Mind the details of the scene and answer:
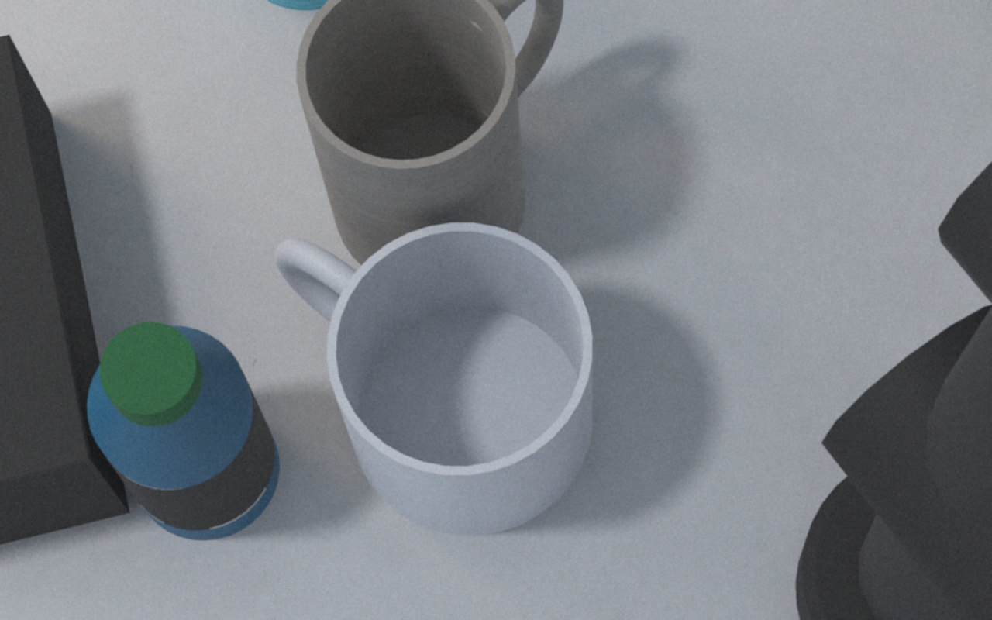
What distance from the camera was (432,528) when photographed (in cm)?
83.2

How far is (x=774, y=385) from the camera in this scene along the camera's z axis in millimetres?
844

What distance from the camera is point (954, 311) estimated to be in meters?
0.851

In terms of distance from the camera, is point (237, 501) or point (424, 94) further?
point (424, 94)

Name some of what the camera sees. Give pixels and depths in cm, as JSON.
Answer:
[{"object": "bottle", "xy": [184, 430], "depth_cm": 74.5}]

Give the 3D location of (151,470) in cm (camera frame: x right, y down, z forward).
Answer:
(-11.0, 5.1, 75.5)

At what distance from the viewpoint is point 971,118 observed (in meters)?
0.875

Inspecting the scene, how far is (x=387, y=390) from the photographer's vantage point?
33.28 inches

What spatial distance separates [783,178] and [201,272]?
216mm

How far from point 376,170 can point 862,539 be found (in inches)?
7.99

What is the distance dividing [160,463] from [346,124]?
159 mm

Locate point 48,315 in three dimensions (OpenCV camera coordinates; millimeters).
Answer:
(-149, 2, 790)

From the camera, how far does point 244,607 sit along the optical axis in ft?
2.709

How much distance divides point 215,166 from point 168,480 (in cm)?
16.3

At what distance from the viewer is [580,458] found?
82.6 cm

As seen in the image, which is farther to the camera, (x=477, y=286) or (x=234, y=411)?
(x=477, y=286)

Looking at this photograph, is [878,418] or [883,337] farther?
[883,337]

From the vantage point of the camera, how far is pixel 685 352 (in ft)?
2.788
